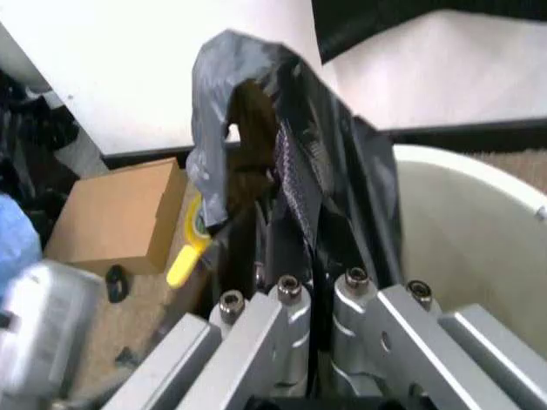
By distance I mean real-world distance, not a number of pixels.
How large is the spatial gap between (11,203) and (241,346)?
719mm

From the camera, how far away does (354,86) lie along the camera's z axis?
0.457 metres

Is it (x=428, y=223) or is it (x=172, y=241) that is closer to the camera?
(x=428, y=223)

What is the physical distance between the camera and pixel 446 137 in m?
0.472

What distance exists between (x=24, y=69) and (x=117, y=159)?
1.404 ft

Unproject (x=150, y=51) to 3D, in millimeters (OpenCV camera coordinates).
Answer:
(-221, -206, 506)

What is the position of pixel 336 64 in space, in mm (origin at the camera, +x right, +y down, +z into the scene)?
(98, -163, 440)

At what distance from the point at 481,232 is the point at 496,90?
0.321m

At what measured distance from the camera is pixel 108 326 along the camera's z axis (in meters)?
0.546

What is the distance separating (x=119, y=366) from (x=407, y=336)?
56.5cm

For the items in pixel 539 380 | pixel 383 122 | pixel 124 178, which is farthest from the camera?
pixel 124 178

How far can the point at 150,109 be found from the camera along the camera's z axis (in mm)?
591

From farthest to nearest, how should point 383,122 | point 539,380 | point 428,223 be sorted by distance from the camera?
1. point 383,122
2. point 428,223
3. point 539,380

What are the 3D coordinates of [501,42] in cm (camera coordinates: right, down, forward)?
(30.0, -16.1, 37.2)

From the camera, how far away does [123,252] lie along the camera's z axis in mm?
550

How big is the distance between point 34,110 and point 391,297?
116.5cm

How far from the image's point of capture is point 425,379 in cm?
6.6

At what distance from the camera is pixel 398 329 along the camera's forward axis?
0.241 ft

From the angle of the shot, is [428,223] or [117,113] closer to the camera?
[428,223]

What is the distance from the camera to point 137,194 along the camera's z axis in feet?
1.991

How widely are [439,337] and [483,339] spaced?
0.48 inches

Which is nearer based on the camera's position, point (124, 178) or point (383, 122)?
point (383, 122)

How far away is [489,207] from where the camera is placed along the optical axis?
0.181 m
